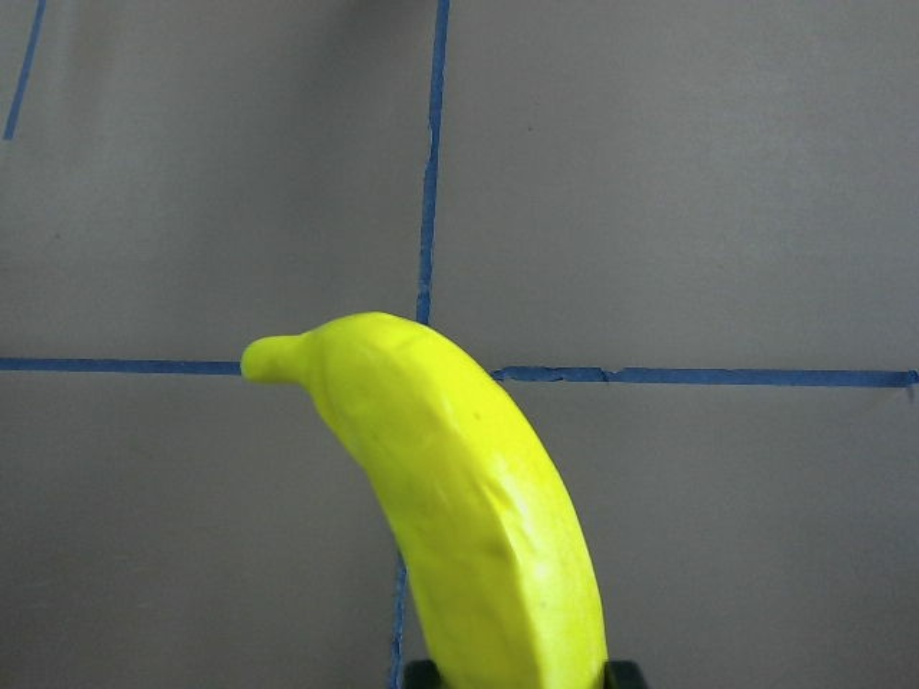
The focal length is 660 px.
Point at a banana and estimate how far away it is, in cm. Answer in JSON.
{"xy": [470, 491], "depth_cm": 13.0}
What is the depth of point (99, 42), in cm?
60.3
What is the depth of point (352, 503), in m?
0.449
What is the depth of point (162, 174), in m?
0.551
